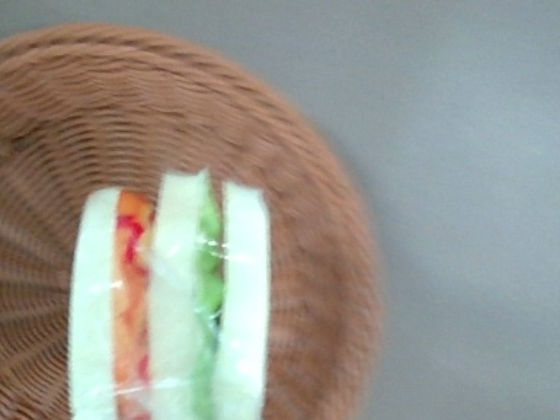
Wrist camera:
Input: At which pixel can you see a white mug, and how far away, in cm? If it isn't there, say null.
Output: null
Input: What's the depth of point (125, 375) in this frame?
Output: 10.4 cm.
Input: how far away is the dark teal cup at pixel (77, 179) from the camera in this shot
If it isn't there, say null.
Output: null
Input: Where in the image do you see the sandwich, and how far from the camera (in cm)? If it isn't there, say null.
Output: (170, 368), 10.5 cm
